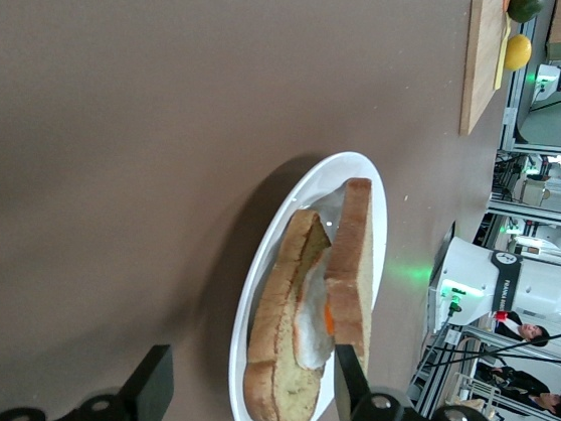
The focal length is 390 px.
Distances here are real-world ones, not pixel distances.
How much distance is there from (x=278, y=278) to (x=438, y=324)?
0.733 metres

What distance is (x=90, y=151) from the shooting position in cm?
15.4

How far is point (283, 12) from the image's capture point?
238mm

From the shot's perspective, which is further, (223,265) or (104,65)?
(223,265)

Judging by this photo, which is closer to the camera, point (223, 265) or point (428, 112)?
point (223, 265)

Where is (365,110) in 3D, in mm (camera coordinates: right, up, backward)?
(80, 95, -369)

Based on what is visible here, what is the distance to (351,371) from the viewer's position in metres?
0.131

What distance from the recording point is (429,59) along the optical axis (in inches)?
20.06

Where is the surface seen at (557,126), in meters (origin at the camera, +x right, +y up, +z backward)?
(1.550, 0.470, -2.174)

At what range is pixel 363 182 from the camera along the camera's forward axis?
29.4 centimetres

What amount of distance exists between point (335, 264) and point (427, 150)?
42.1 centimetres

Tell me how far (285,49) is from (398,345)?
575 millimetres

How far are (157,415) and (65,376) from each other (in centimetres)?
5.3

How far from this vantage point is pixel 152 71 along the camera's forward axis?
0.558 ft

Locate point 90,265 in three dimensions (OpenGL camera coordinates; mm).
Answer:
(-80, -23, -162)

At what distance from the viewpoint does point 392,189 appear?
0.481 metres

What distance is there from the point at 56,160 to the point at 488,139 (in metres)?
1.205

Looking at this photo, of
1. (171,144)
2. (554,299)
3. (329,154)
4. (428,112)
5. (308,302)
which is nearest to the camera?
(171,144)

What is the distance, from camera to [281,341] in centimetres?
24.4

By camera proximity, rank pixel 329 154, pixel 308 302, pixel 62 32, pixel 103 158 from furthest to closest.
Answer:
pixel 329 154
pixel 308 302
pixel 103 158
pixel 62 32

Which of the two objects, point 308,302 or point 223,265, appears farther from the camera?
point 308,302

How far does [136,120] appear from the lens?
0.168 m

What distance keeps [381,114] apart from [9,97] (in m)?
0.345
